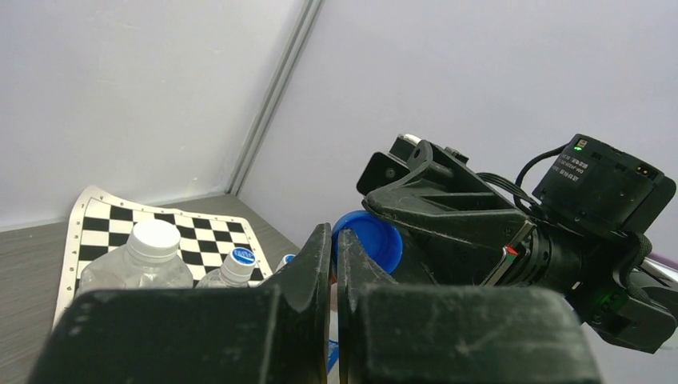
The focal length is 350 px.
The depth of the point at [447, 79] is 66.8cm.
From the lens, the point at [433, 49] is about 67.2cm away.
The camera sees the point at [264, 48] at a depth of 73.9cm.
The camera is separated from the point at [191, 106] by 66.8cm.
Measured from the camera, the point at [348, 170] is 77.8cm away.
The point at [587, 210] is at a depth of 22.6cm.
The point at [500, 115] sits 63.4cm from the camera.
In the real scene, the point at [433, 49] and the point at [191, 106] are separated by 48.5cm, point to point.
